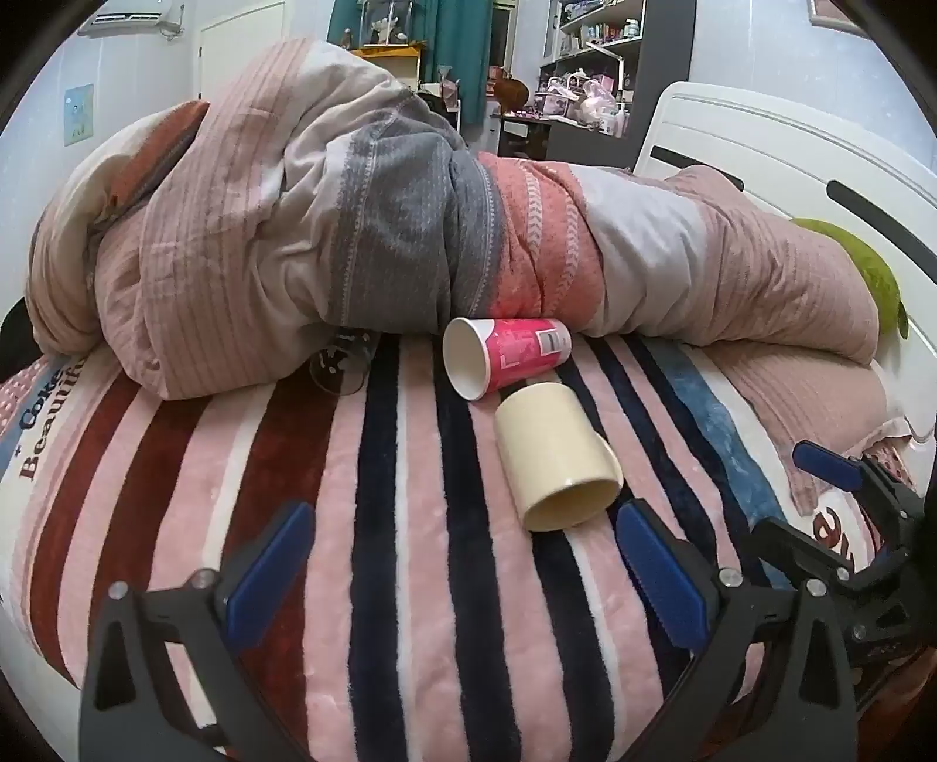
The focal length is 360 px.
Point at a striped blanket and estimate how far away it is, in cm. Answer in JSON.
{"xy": [434, 630], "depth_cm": 20.5}
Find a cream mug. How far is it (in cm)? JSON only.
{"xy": [561, 469], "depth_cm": 23.8}
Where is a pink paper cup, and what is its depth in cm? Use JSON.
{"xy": [486, 356], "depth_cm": 32.0}
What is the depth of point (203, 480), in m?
0.256
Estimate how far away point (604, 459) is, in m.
0.250
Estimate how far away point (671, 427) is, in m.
0.365
